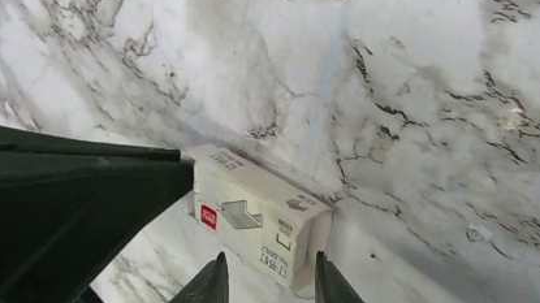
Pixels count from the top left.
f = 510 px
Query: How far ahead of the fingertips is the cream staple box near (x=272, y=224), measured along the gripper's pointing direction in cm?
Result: 2.5 cm.
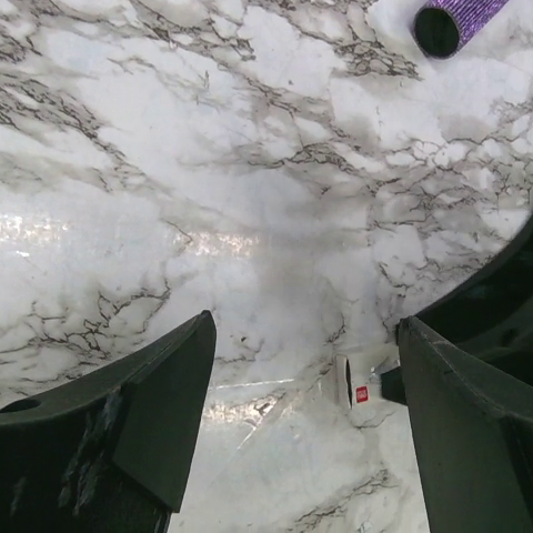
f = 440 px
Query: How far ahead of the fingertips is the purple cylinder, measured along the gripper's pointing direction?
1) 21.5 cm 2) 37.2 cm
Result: 1
